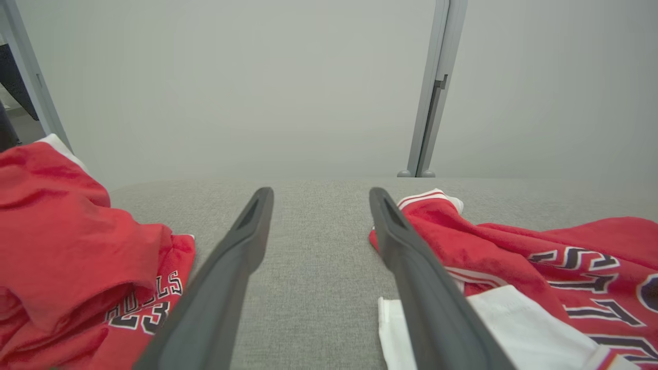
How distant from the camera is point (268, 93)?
0.647 m

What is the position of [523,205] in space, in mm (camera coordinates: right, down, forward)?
(265, 36, 340)

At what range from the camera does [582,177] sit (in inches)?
29.09

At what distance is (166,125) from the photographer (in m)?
0.689

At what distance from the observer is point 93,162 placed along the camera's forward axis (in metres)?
0.748

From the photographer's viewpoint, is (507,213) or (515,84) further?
(515,84)

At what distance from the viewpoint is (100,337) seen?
15.7 cm

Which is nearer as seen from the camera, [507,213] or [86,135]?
[507,213]

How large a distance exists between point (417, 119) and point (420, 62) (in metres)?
0.142

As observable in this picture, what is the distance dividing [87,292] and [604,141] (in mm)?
1103

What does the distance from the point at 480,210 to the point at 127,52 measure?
823mm

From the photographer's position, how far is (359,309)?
20.4cm

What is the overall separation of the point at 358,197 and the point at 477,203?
0.162m

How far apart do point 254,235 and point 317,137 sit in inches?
24.99

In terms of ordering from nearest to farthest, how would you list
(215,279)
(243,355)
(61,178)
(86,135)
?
(215,279) → (243,355) → (61,178) → (86,135)

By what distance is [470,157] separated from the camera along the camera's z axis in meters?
0.725

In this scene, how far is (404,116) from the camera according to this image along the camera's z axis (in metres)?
0.672

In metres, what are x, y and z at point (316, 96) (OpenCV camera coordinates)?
(-0.030, -0.211, 0.649)

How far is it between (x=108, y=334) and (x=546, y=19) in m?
0.889

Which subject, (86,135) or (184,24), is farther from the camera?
(86,135)

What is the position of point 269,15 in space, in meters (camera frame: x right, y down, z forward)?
(-0.134, -0.372, 0.564)

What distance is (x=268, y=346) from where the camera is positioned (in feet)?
0.589

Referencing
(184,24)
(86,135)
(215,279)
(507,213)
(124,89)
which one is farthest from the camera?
(86,135)
